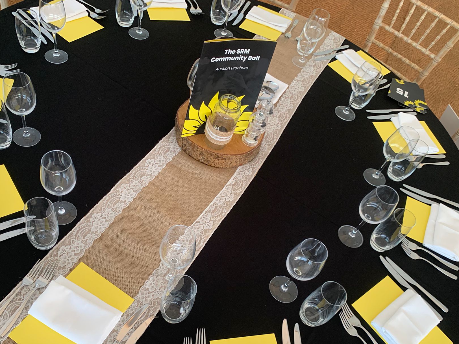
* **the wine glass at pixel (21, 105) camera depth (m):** 1.30
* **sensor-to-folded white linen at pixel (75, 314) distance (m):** 1.08
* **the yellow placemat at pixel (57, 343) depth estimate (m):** 1.06
